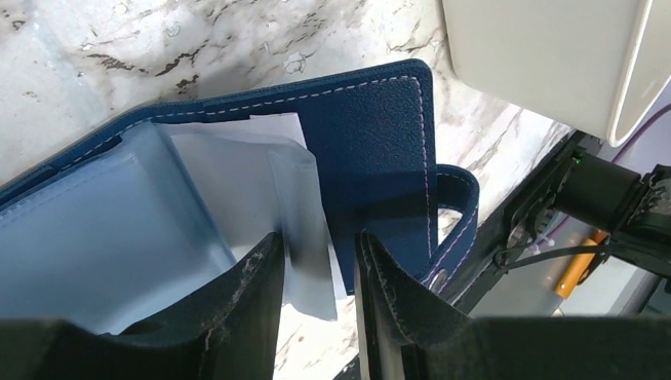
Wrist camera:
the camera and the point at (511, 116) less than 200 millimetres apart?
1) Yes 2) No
2
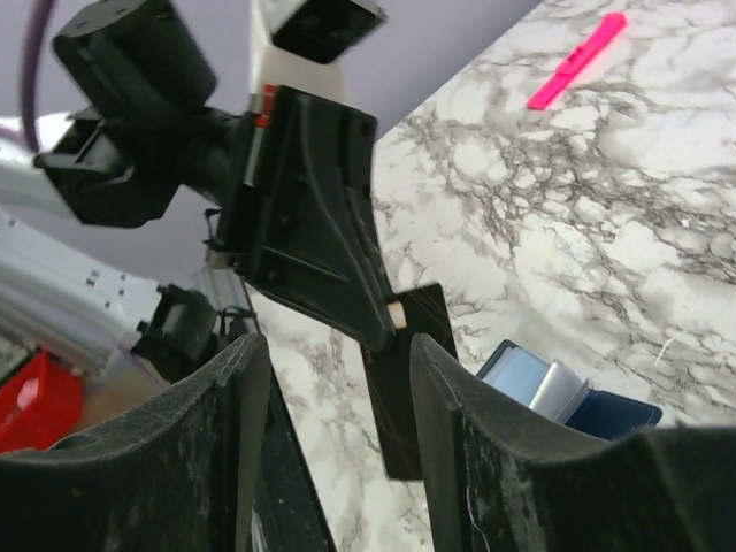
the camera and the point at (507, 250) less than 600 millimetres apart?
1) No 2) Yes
2
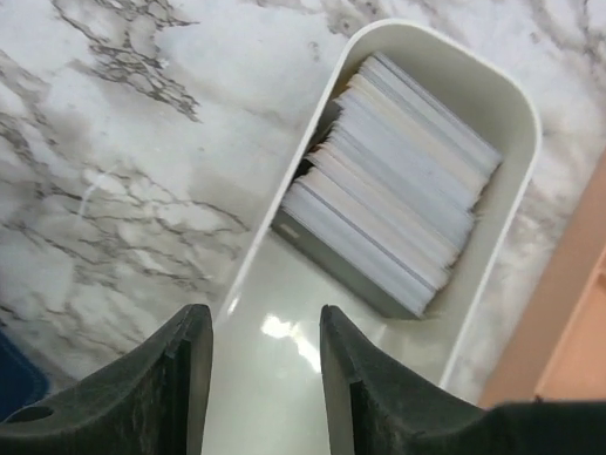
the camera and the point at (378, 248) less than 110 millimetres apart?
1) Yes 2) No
2
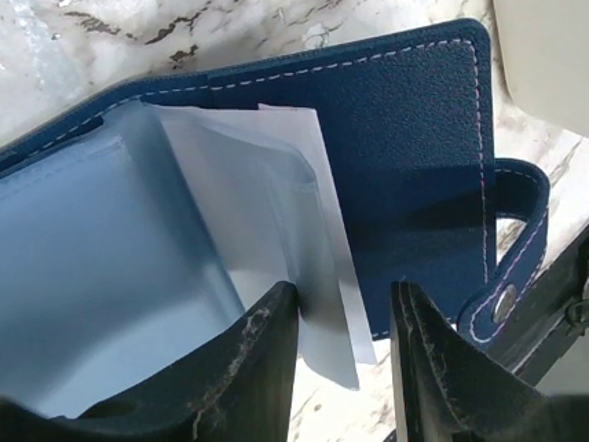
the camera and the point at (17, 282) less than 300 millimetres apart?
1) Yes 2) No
1
